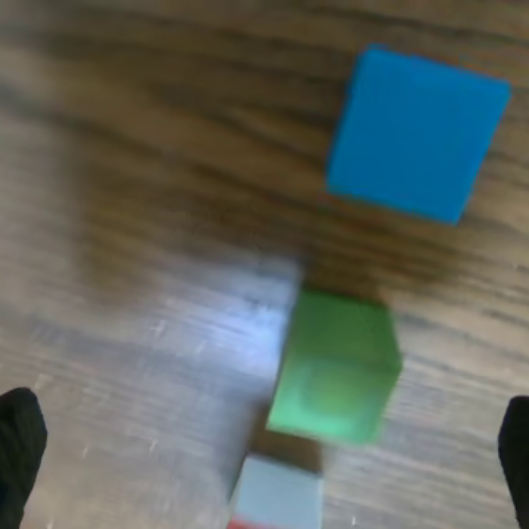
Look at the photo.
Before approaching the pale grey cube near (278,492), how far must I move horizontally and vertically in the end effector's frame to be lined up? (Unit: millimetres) right by 2, down by 53
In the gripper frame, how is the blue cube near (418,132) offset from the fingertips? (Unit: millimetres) right by 26, up by 55, forward by 15
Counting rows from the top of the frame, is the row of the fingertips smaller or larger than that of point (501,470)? Smaller.
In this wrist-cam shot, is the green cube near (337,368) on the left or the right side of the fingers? right
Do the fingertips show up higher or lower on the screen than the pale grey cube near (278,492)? Higher.
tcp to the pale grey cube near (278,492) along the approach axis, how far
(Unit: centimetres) 2
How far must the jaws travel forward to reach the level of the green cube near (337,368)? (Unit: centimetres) 1
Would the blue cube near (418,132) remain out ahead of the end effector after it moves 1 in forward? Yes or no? No.
